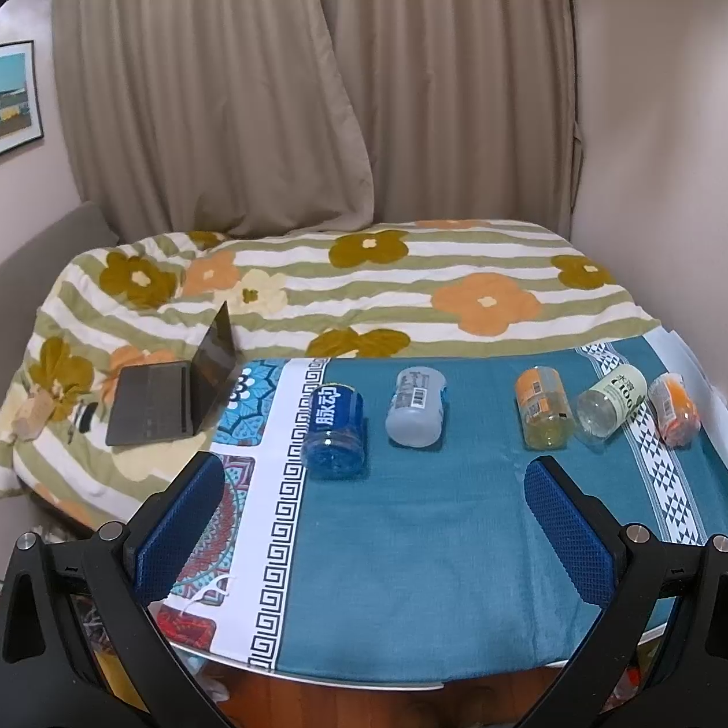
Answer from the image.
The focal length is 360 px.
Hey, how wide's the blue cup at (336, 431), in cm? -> roughly 6.2 cm
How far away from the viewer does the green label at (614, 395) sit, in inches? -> roughly 13.3 in
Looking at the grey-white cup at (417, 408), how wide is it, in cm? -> roughly 5.7 cm
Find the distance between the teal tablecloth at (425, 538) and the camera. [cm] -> roughly 30.7 cm
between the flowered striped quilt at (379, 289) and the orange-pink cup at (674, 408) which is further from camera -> the flowered striped quilt
